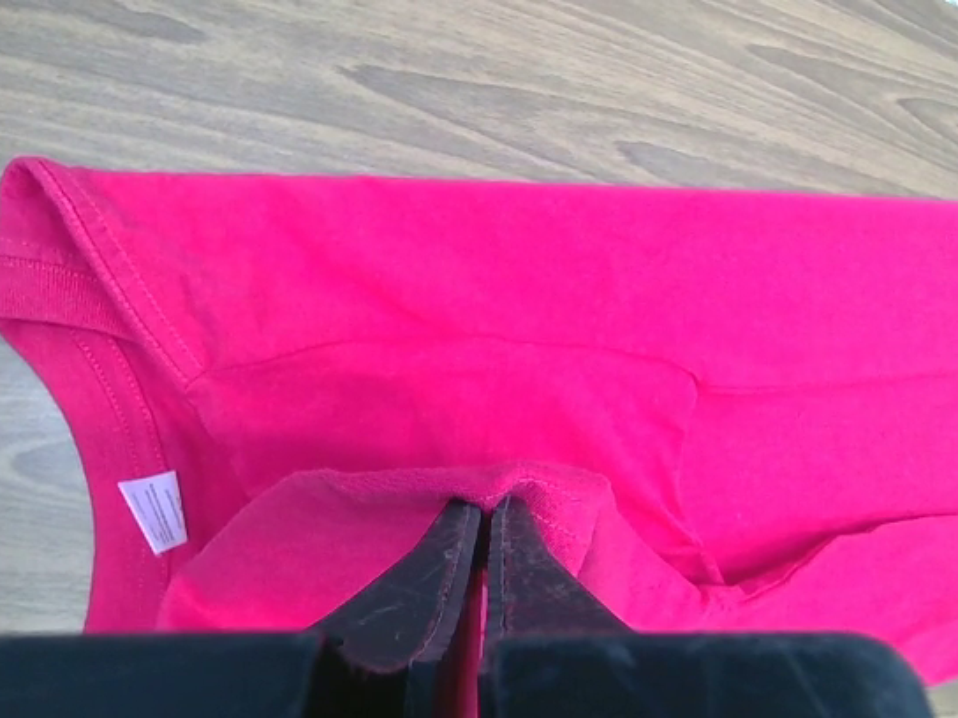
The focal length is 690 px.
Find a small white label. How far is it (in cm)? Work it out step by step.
Location: (150, 497)
Opposite edges: (146, 478), (162, 552)
Span in the image = √((162 − 146)² + (552 − 478)²) = 76 px
Real span ≈ 2.6 cm
Distance = focal length × real span / span in the image = 690 × 2.6 / 76 = 23.6 cm
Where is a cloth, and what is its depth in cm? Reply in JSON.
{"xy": [772, 412], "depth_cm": 33.4}
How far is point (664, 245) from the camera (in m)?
0.311
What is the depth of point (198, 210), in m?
0.246
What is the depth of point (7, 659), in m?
0.034
